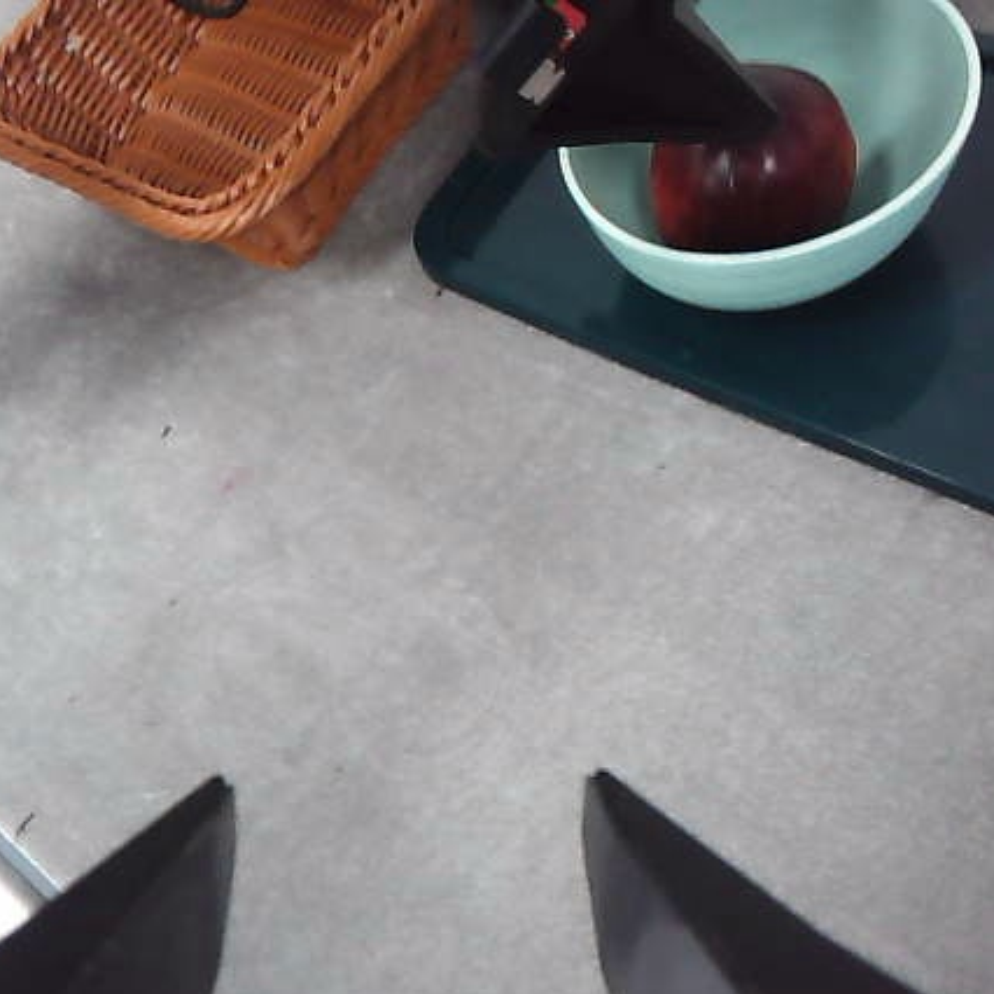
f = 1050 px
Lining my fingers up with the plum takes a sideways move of 10.4 centimetres to the right.
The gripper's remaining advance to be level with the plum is 22.6 centimetres.
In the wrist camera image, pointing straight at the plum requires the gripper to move up.
